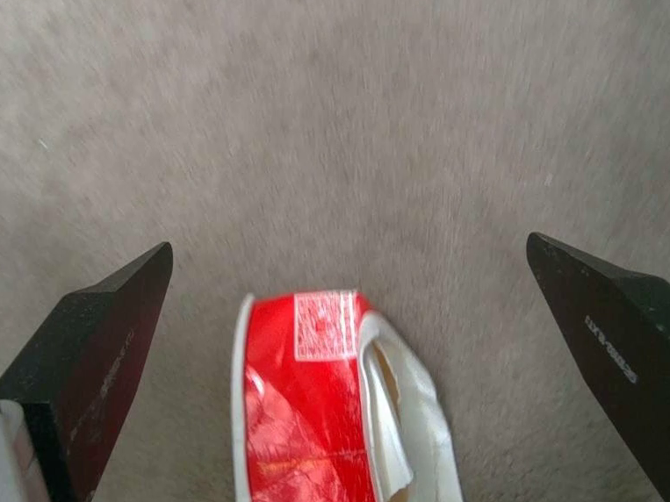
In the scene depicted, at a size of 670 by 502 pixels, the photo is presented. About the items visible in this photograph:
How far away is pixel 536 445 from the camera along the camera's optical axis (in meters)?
0.21

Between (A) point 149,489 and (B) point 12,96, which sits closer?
(A) point 149,489

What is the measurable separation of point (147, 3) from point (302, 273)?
20.9 centimetres

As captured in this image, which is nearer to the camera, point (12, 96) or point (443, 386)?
point (443, 386)

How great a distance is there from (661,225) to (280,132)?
21.6 centimetres

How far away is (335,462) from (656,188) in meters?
0.20

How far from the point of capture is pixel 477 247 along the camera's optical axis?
23.7cm

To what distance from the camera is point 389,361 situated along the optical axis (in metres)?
0.21

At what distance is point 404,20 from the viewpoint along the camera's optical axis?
0.29 meters

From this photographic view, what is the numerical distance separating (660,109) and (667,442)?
0.23 metres

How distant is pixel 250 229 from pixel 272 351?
0.06 metres

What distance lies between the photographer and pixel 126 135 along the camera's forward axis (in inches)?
11.10

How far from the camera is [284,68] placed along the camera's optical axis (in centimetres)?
28.3

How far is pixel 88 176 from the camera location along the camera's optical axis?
27.6cm

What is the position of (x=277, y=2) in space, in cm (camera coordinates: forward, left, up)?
(30.1, 4.2, 13.4)

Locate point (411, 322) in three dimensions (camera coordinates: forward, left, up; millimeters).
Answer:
(230, -41, -29)

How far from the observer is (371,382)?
0.672 ft

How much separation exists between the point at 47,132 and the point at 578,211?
0.34 metres

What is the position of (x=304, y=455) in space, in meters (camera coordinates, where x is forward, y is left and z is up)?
(0.206, 0.015, -0.074)

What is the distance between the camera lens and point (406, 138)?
0.26 m
